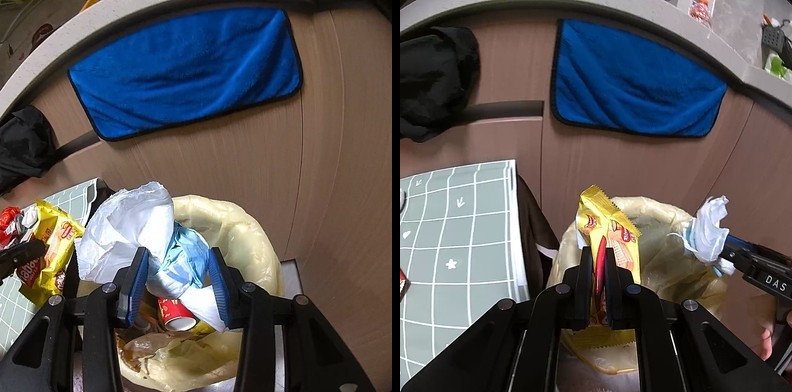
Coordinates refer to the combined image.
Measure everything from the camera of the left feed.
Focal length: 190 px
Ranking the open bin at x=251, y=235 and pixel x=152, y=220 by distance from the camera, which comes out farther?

open bin at x=251, y=235

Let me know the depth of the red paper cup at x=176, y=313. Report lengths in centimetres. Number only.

23.4

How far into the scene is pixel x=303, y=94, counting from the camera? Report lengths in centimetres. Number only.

23.3

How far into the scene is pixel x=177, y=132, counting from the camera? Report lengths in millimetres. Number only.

293

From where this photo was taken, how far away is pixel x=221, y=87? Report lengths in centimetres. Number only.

23.5

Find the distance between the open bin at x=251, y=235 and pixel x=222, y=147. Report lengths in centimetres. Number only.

17.5

